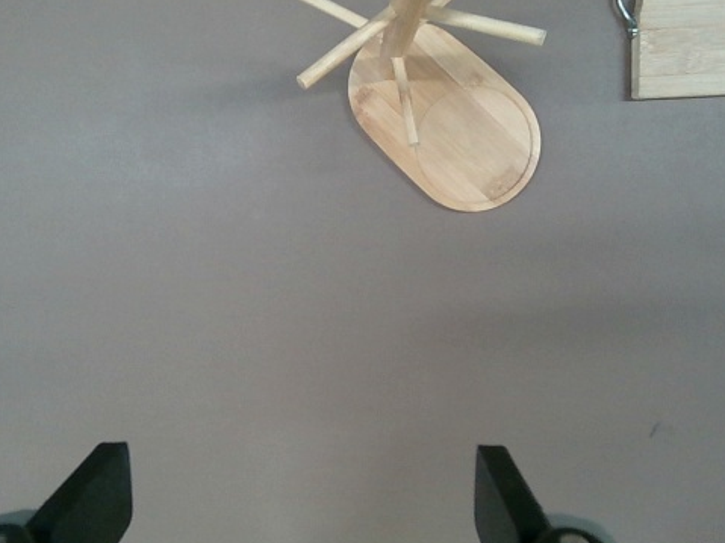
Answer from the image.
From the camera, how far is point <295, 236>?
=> 62.8 centimeters.
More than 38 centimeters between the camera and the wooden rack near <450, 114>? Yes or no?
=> Yes.
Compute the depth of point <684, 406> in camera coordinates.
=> 66.1 centimeters.
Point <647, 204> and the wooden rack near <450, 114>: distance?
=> 23.0 centimeters.
